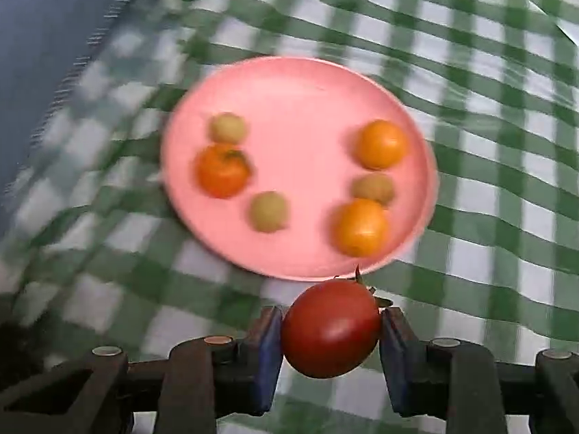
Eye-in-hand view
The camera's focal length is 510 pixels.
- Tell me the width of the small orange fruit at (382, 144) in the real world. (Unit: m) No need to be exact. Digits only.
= 0.04
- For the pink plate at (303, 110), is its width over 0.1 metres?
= Yes.
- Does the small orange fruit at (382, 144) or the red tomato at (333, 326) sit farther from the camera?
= small orange fruit
